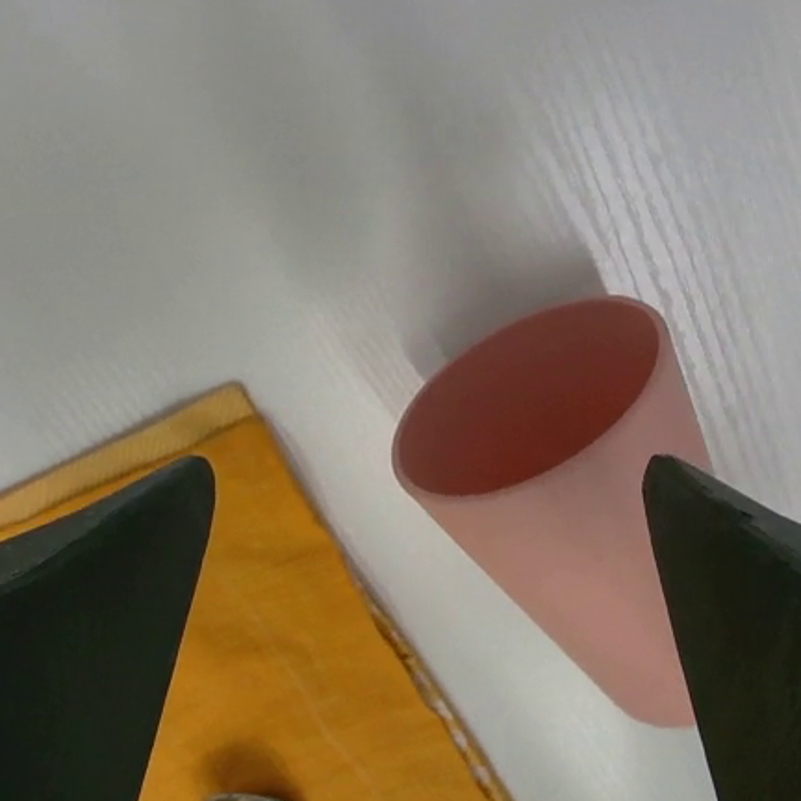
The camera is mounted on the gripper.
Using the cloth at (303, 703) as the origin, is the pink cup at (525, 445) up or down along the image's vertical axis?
Up

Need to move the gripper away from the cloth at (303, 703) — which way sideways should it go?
Right

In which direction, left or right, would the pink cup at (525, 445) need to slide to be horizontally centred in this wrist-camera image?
Left

